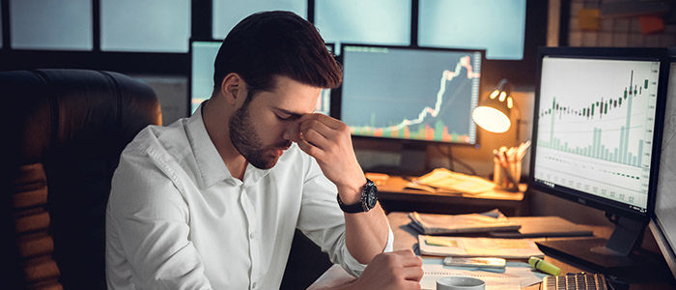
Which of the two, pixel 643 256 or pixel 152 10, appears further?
pixel 152 10

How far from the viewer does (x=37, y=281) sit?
1.20m

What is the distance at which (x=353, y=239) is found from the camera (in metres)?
1.36

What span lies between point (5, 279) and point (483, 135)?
191 cm

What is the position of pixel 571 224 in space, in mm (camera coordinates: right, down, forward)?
(641, 219, 1784)

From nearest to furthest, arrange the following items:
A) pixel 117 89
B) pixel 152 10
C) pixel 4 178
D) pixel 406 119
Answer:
pixel 4 178 < pixel 117 89 < pixel 406 119 < pixel 152 10

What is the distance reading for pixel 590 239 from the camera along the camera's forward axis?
1613 mm

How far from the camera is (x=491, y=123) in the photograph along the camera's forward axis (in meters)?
2.03

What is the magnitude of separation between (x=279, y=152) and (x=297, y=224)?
0.30 metres

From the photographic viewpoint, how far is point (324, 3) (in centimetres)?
285

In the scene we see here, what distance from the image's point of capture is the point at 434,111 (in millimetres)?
2512

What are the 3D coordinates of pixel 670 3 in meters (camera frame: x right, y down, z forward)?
(1.19, -0.51, 2.33)

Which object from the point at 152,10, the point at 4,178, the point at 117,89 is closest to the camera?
the point at 4,178

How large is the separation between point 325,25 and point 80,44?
1.26 meters

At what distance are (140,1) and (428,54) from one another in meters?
1.46

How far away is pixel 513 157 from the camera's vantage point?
2316mm

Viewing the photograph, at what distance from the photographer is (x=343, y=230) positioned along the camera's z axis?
146 centimetres

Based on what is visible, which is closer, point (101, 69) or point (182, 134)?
point (182, 134)

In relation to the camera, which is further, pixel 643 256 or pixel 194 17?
pixel 194 17

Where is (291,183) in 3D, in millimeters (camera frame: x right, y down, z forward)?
(-108, 88, 1503)

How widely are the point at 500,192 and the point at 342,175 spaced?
1.13 m

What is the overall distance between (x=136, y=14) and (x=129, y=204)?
7.11ft

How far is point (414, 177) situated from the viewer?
256cm
